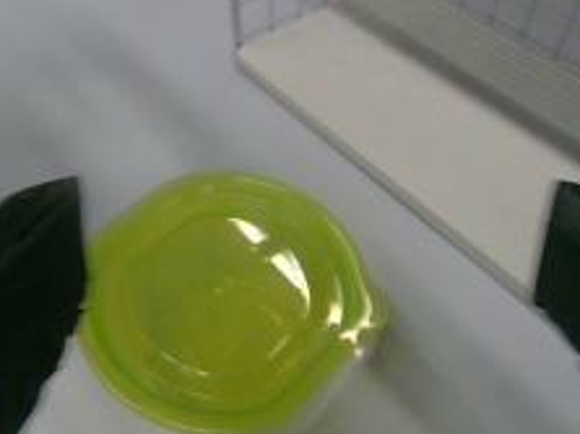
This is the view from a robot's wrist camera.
(1) I'd like the distance from the camera to the point at (474, 63).
Solution: 36.5 centimeters
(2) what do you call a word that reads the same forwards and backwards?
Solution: it's called a palindrome.
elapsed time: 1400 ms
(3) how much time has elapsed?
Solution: 1400 ms have elapsed.
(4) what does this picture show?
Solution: a round container with a see-through yellow-green lid sits between dark gripper fingers on a pale surface, near a white shelf or tray with wire sides.
(5) Find the depth of the point at (159, 206).
Solution: 23.0 centimeters
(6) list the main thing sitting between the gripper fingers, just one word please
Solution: container
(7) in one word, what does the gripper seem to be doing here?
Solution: grasping
(8) Taking 10 centimeters as the threshold, is the container at pixel (224, 297) beyond it from the camera? True or false?
Solution: true
